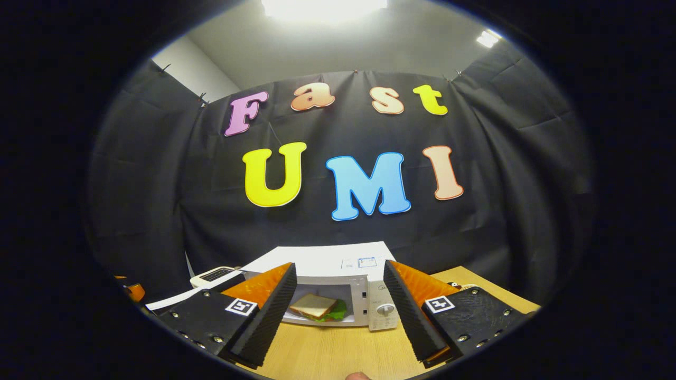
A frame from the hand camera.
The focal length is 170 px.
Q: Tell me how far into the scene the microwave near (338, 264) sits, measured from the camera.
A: about 40.0 cm
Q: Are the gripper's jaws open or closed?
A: Open
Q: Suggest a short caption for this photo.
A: Gripper facing a microwave and colourful letters
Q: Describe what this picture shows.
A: A wide-angle view past two black and orange gripper jaws shows a sandwich with green leaves at a white microwave on a wooden table, with colourful letters on a black curtain behind.
